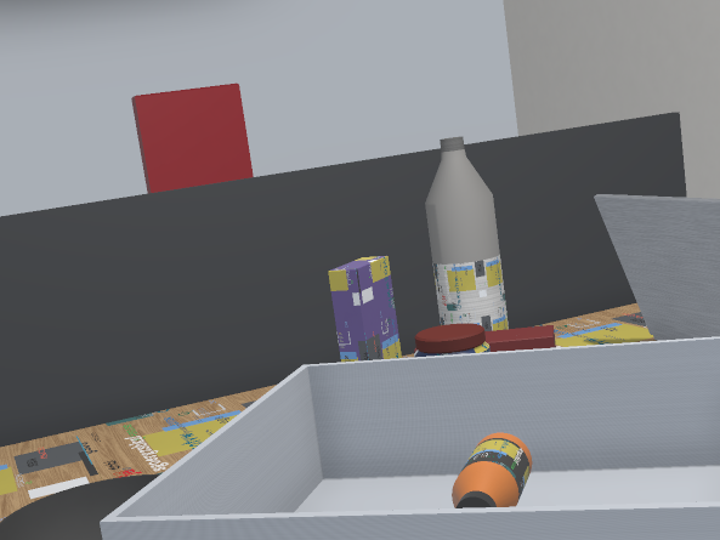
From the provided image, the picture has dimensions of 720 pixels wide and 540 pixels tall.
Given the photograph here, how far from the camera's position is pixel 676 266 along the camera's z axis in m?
1.34

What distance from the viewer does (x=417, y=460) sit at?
1064mm

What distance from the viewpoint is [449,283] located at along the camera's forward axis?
139.1cm

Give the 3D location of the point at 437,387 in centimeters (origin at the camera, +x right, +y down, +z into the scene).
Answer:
(7.5, 11.3, 104.5)

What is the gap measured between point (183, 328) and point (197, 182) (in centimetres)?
120.9

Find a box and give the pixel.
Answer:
[364,310]

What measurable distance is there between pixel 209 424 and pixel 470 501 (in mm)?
630

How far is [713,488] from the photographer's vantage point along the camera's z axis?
3.040 ft

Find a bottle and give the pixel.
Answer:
(465, 243)

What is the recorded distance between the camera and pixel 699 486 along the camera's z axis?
0.94 meters

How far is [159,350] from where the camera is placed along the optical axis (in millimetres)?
1471

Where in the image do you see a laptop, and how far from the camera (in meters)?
[714,267], 1.270 meters

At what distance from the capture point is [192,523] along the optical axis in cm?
69.2

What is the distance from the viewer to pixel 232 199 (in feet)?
4.89

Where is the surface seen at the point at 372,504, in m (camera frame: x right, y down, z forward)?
(0.011, 0.217, 1.004)

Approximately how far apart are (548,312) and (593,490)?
0.74 metres
